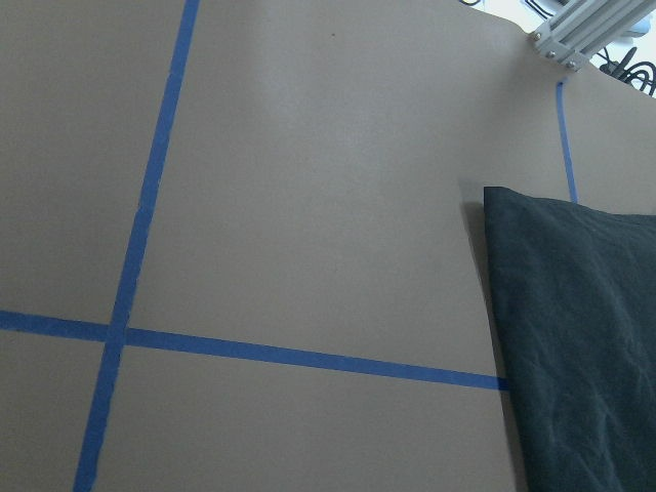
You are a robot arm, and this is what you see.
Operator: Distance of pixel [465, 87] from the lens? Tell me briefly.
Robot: About 474mm from the camera.
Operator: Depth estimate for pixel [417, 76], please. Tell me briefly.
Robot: Somewhere near 450mm.
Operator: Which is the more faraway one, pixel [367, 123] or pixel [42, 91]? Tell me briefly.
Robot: Pixel [367, 123], I'd say.
